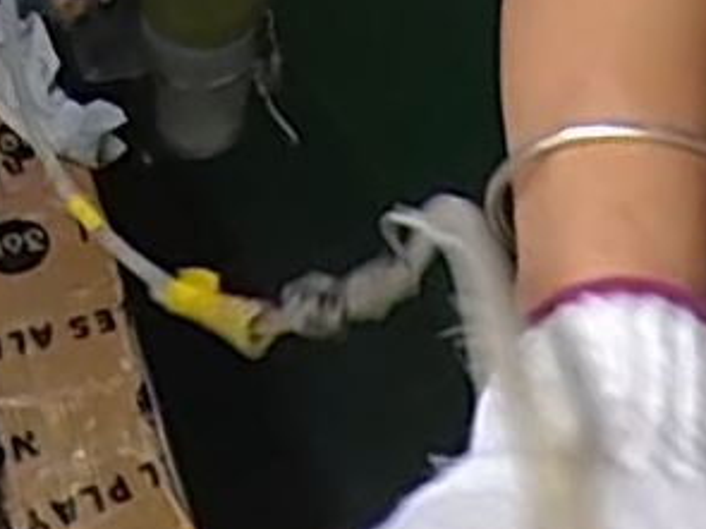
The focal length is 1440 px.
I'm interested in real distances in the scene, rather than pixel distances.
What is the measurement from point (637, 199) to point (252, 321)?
201 mm

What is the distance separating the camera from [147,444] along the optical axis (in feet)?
2.060

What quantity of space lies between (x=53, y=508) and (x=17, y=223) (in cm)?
14.7

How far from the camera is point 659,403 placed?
0.874 ft

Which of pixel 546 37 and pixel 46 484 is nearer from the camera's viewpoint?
pixel 546 37

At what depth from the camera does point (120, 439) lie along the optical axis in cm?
62.8

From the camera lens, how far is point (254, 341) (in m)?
0.485

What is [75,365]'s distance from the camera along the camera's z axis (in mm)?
647

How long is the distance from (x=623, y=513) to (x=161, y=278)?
30.6 centimetres

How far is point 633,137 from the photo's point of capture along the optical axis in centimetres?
32.1

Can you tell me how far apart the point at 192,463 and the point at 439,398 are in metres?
0.143

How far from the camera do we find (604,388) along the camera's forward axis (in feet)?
0.880

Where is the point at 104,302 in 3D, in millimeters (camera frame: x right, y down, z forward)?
(-116, 18, 663)

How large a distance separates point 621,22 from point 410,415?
1.573 feet

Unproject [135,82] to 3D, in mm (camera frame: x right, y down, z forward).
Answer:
(-125, -104, 813)

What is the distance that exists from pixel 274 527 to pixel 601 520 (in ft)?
1.845

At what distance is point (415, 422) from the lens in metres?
0.805

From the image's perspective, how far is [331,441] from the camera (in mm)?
788

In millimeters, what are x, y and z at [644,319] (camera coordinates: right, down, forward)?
(55, 10, 281)
